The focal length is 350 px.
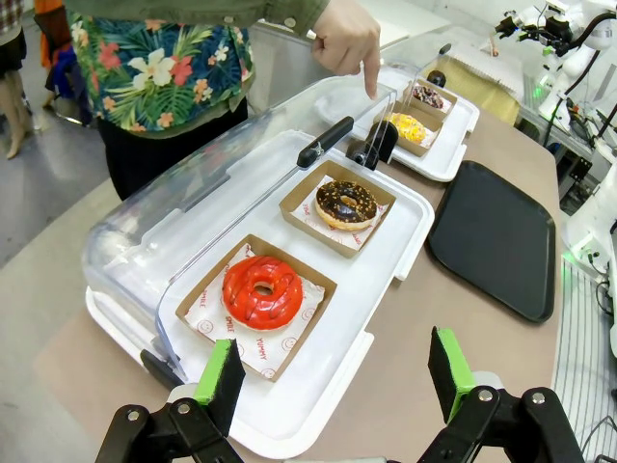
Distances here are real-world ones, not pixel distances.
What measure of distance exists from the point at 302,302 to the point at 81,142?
1997 mm

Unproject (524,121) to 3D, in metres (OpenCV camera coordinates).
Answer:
(1.051, -0.560, 1.405)

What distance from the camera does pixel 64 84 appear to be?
1.620 m

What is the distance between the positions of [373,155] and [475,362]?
14.19 inches

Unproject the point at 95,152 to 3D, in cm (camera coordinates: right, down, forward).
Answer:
(-120.3, -47.5, 169.1)

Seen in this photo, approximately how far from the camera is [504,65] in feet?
5.394

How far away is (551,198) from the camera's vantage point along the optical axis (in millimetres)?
725

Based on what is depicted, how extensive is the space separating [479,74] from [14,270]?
7.581 feet

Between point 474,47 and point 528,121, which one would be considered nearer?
point 528,121

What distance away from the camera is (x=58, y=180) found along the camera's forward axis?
1533 mm

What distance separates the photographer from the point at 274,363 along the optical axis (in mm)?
370

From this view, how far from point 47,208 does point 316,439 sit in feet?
5.742

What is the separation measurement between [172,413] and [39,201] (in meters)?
1.931

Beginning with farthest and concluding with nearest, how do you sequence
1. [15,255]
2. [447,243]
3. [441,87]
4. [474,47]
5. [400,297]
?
[474,47] → [15,255] → [441,87] → [447,243] → [400,297]

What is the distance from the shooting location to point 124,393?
31.9 cm

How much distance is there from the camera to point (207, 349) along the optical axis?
0.366m

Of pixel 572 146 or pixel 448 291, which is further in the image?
pixel 572 146

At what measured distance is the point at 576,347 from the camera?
0.638 meters

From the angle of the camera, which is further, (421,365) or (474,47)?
(474,47)

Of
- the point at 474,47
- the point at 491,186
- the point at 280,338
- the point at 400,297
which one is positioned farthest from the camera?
the point at 474,47

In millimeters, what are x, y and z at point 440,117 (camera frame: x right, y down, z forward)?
(331, -300, 802)

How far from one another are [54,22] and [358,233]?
2111 mm

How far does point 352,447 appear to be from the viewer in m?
0.332
